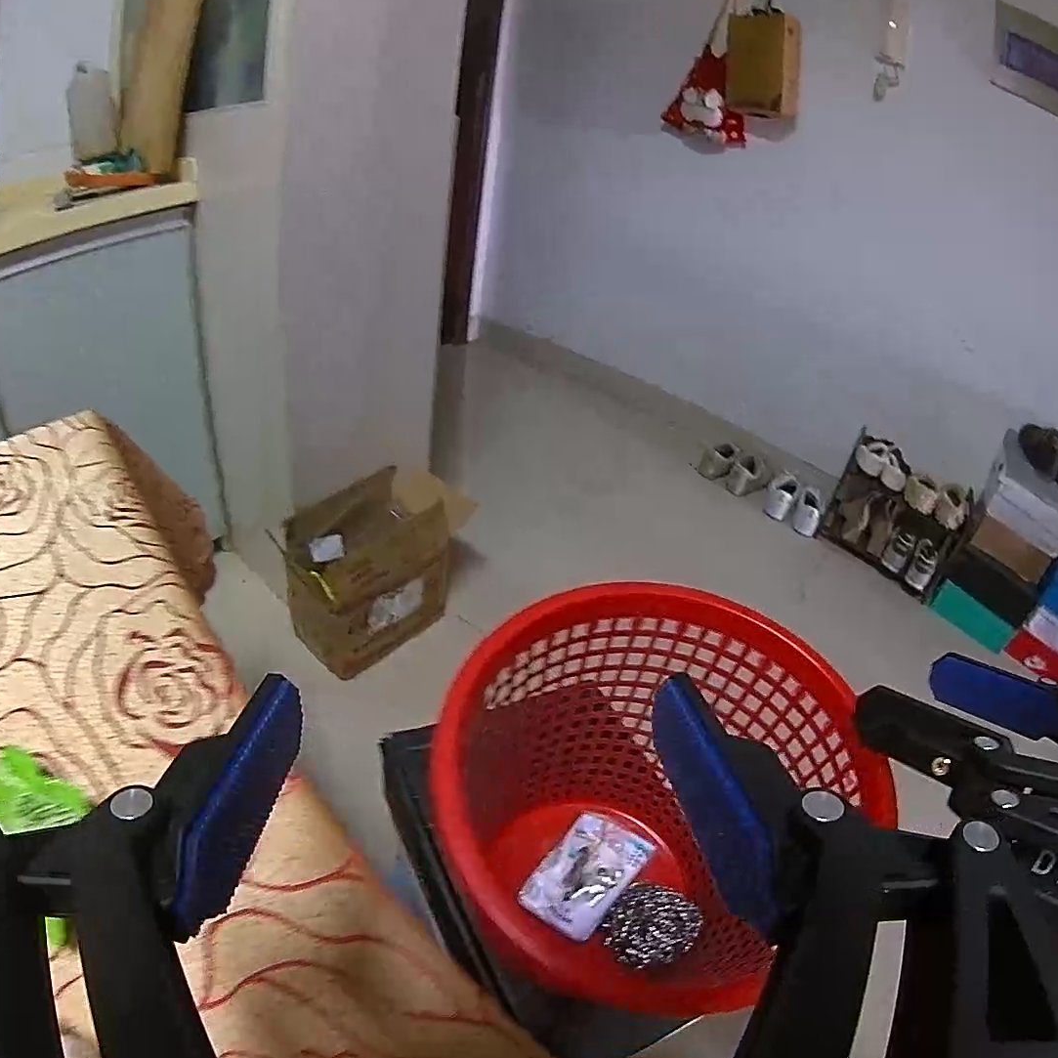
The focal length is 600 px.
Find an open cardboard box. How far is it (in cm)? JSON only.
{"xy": [371, 562], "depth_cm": 94.1}
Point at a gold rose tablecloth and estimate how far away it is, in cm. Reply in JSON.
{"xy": [13, 571], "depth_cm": 24.7}
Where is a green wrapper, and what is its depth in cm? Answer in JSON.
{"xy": [17, 798], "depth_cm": 14.5}
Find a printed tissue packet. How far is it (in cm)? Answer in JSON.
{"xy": [586, 872], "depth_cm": 30.7}
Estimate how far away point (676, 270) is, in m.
1.718
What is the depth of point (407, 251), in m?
0.863
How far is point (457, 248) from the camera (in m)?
2.086
